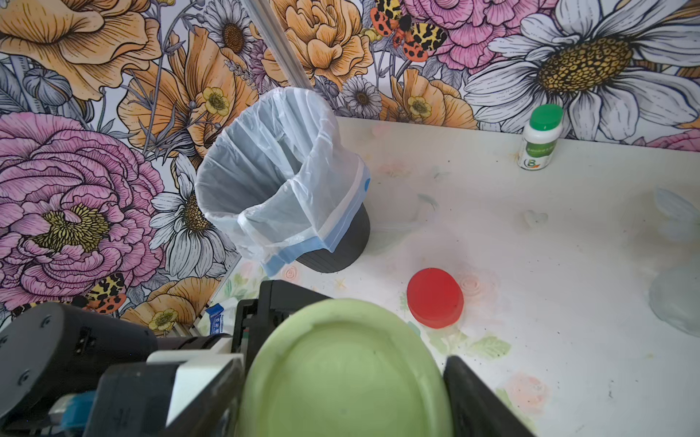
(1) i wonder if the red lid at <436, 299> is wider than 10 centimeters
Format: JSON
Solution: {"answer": false}
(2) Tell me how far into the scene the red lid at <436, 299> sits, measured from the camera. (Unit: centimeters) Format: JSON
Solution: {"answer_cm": 31.3}
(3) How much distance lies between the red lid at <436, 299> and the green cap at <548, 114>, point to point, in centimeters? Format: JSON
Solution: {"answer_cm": 33.0}
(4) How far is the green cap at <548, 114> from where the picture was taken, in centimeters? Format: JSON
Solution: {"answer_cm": 38.3}
